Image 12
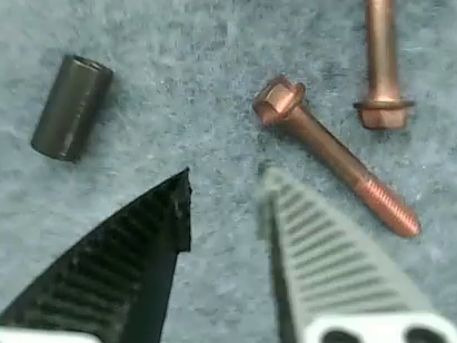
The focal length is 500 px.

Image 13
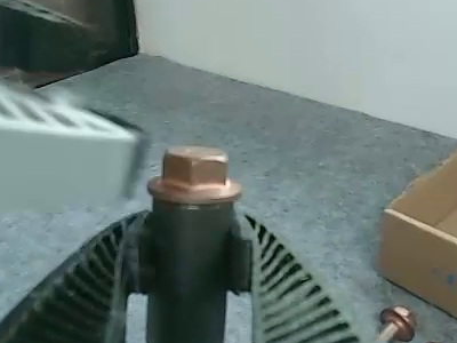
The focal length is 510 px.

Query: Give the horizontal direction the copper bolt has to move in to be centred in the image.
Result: left
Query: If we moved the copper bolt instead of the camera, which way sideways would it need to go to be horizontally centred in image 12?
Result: left
